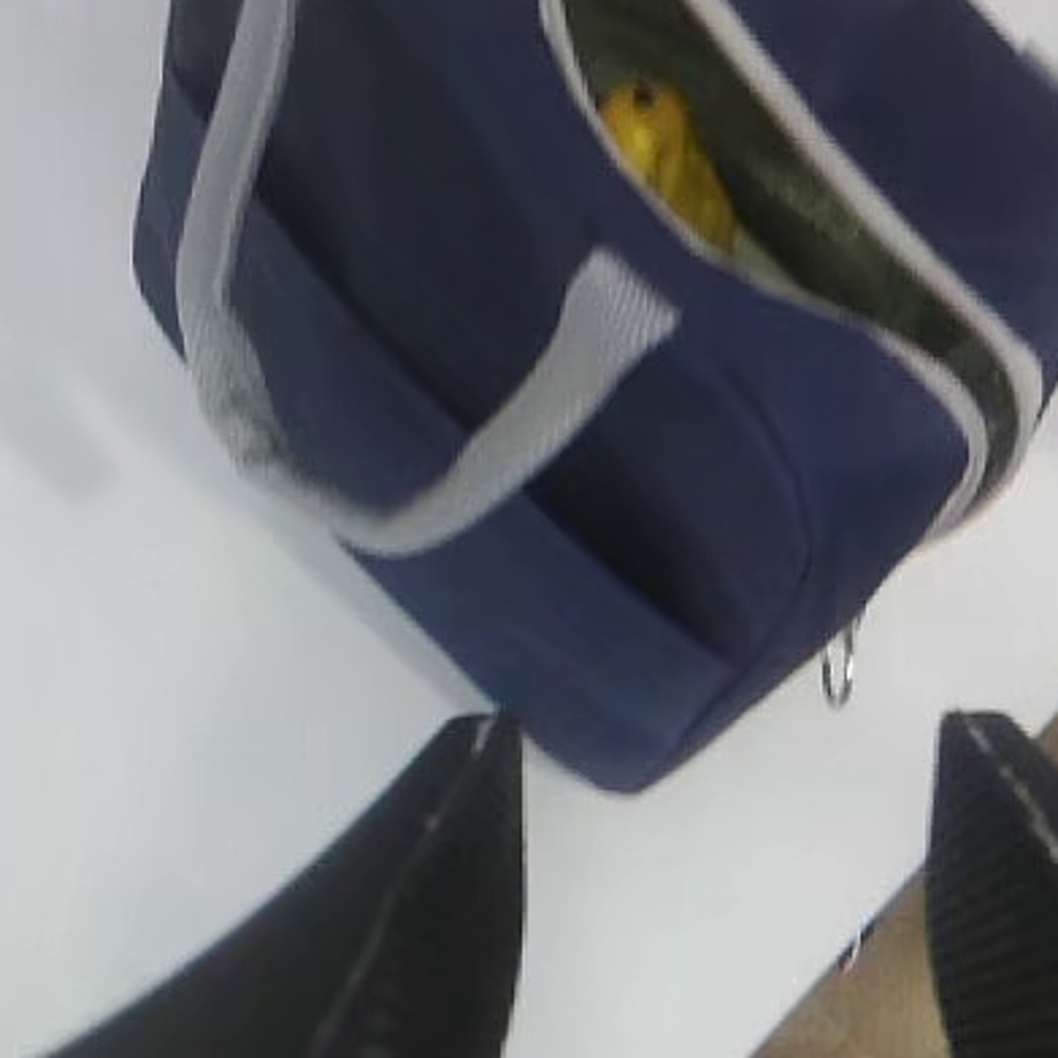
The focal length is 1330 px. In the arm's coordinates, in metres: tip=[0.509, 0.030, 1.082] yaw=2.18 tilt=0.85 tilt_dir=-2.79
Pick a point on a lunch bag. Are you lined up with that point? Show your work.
Lunch bag: at (629, 312)
Spot straight below the gripper: (428, 1010)
Gap right in the picture ≈ 0.004 m
Gap up in the picture ≈ 0.103 m
Picture right, in the arm's axes = (cos(yaw), sin(yaw)) = (cos(2.18), sin(2.18)) = (-0.572, 0.820)
Picture up, in the arm's axes = (-sin(yaw), cos(yaw)) = (-0.820, -0.572)
Move = gap right × picture right + gap up × picture up = 0.004 × (-0.572, 0.820) + 0.103 × (-0.820, -0.572) = (-0.087, -0.056) m
Target = tip + move = (0.509, 0.030) + (-0.087, -0.056) = (0.422, -0.026) m
Length of the move = √((-0.087)² + (-0.056)²) = 0.103 m
Lined up (within 0.02 m)? 0.103 ≥ 0.02, so no
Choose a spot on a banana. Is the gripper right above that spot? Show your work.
Banana: at (667, 163)
Spot straight below the gripper: (428, 1010)
Gap right in the picture ≈ 0.023 m
Gap up in the picture ≈ 0.176 m
Picture right, in the arm's axes = (cos(yaw), sin(yaw)) = (cos(2.18), sin(2.18)) = (-0.572, 0.820)
Picture up, in the arm's axes = (-sin(yaw), cos(yaw)) = (-0.820, -0.572)
Move = gap right × picture right + gap up × picture up = 0.023 × (-0.572, 0.820) + 0.176 × (-0.820, -0.572) = (-0.157, -0.082) m
Target = tip + move = (0.509, 0.030) + (-0.157, -0.082) = (0.352, -0.052) m
Length of the move = √((-0.157)² + (-0.082)²) = 0.177 m
Lined up (within 0.02 m)? 0.177 ≥ 0.02, so no
